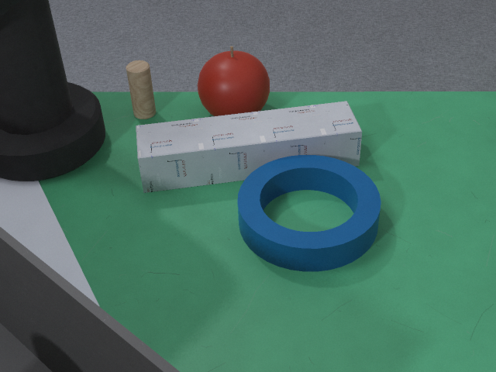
(1) Can you estimate how wide the roll of tape actually is in inches?
Solution: 4.2
(2) Say which is more distant from the camera: the roll of tape or the cylinder.
Solution: cylinder
(3) For a two-finger grasp, how wide is the cylinder in inches?
Solution: 0.8
(4) What's the range from the camera to the box in inches?
Solution: 22.4
(5) What size is the cylinder along its longest edge in inches?
Solution: 2.2
